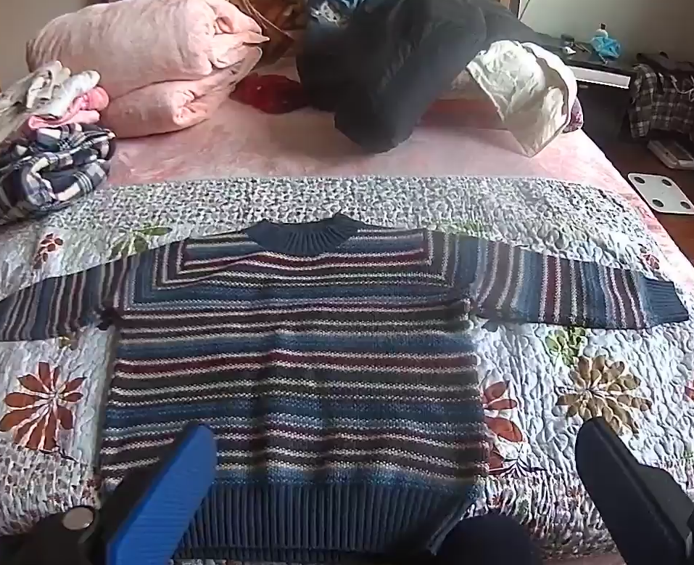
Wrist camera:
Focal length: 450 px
real distance the point at x=98, y=160 to the flat blue-and-red striped knitted sweater at x=294, y=367 (inches):
29.3
camera range to the point at x=566, y=311 (inches):
23.8
the point at x=340, y=501 distance from the point at x=87, y=248 (inches):
26.6
nearer to lens (the flat blue-and-red striped knitted sweater at x=294, y=367 / the point at x=87, y=248):
flat blue-and-red striped knitted sweater at x=294, y=367
the point at x=313, y=456 to the point at x=359, y=278 dist (inches):
11.2
